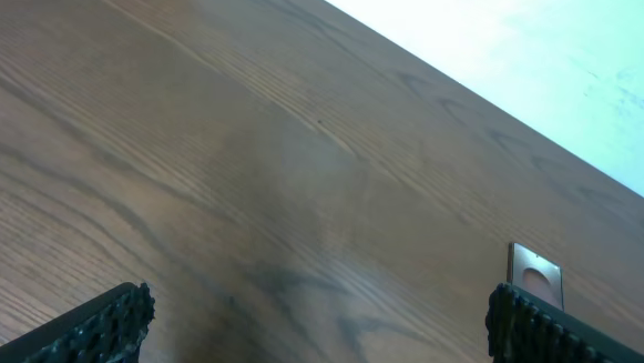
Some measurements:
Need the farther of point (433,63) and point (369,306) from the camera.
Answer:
I'd go with point (433,63).
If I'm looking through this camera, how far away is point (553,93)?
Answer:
Roughly 65.3 cm from the viewpoint.
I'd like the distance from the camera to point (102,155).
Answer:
Point (102,155) sits about 35.9 cm away.
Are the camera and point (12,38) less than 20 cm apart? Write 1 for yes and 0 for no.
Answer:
0
